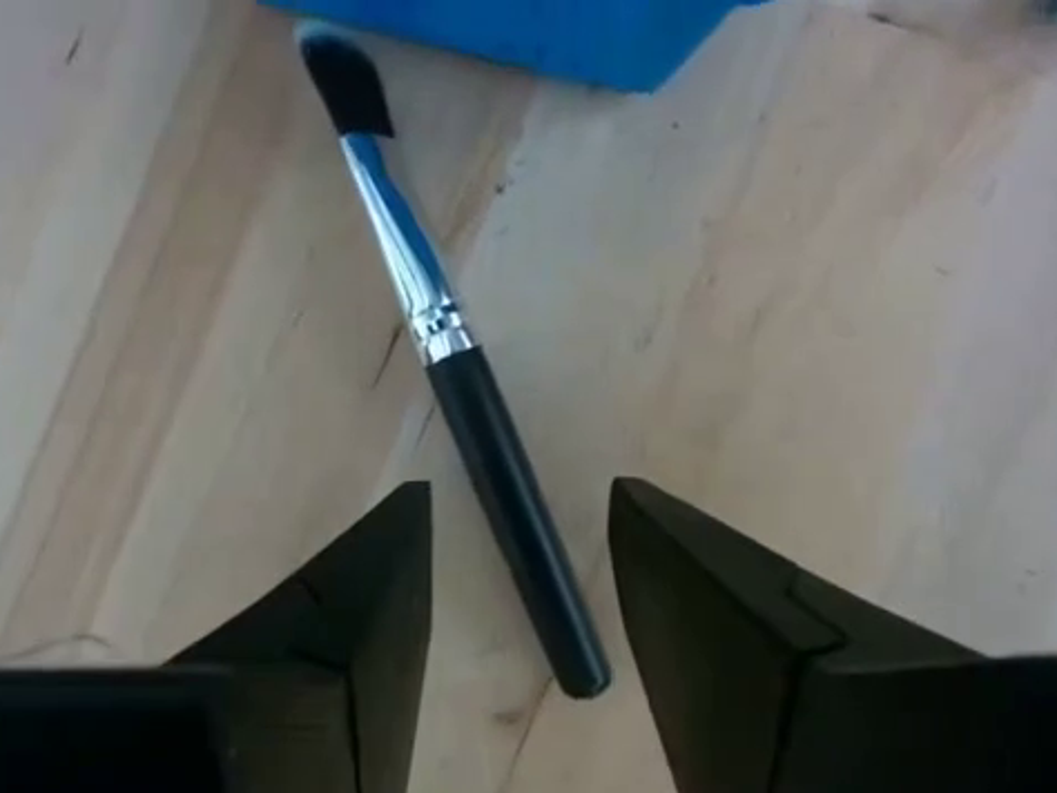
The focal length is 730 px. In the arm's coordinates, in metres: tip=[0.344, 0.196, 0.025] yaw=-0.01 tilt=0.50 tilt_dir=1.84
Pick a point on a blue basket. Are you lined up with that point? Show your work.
Blue basket: at (516, 34)
Going straight down, the gripper lands at: (541, 519)
Gap right in the picture ≈ -0.003 m
Gap up in the picture ≈ 0.089 m
Picture right, in the arm's axes = (cos(yaw), sin(yaw)) = (cos(-0.01), sin(-0.01)) = (1.000, -0.010)
Picture up, in the arm's axes = (-sin(yaw), cos(yaw)) = (0.010, 1.000)
Move = gap right × picture right + gap up × picture up = -0.003 × (1.000, -0.010) + 0.089 × (0.010, 1.000) = (-0.002, 0.089) m
Goal = tip + move = (0.344, 0.196) + (-0.002, 0.089) = (0.342, 0.285) m
Length of the move = √((-0.002)² + 0.089²) = 0.089 m
Lined up (within 0.02 m)? 0.089 ≥ 0.02, so no
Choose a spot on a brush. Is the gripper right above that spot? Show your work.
Brush: at (451, 355)
Going straight down, the gripper lands at: (541, 519)
Gap right in the picture ≈ -0.016 m
Gap up in the picture ≈ 0.031 m
Picture right, in the arm's axes = (cos(yaw), sin(yaw)) = (cos(-0.01), sin(-0.01)) = (1.000, -0.010)
Picture up, in the arm's axes = (-sin(yaw), cos(yaw)) = (0.010, 1.000)
Move = gap right × picture right + gap up × picture up = -0.016 × (1.000, -0.010) + 0.031 × (0.010, 1.000) = (-0.016, 0.031) m
Goal = tip + move = (0.344, 0.196) + (-0.016, 0.031) = (0.328, 0.227) m
Length of the move = √((-0.016)² + 0.031²) = 0.035 m
Lined up (within 0.02 m)? 0.035 ≥ 0.02, so no
